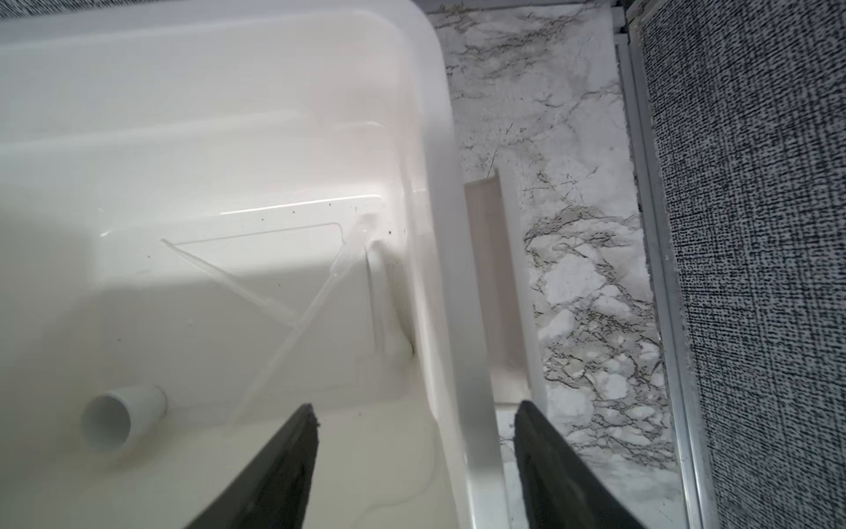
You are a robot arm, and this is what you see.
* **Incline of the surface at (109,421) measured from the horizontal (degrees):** 29
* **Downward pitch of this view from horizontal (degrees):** 85
